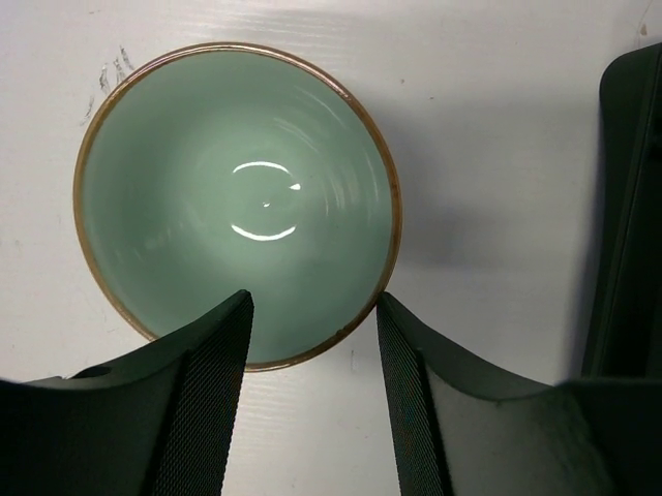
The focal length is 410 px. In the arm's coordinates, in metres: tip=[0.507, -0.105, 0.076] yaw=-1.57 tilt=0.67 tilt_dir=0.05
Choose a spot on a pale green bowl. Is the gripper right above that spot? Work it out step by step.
Pale green bowl: pixel (236, 202)
Going straight down, the gripper lands at: (317, 281)
Gap right in the image: about -0.039 m
Gap up in the image: about 0.031 m
Image right, in the arm's axes = (cos(yaw), sin(yaw)) = (cos(-1.57), sin(-1.57)) = (0.001, -1.000)
Image up, in the arm's axes = (-sin(yaw), cos(yaw)) = (1.000, 0.001)
Move = gap right * image right + gap up * image up = -0.039 * (0.001, -1.000) + 0.031 * (1.000, 0.001) = (0.031, 0.039) m
New position = tip + move = (0.507, -0.105) + (0.031, 0.039) = (0.538, -0.066) m
Distance to move = sqrt(0.031^2 + 0.039^2) = 0.050 m
Lined up (within 0.02 m)? 0.050 >= 0.02, so no
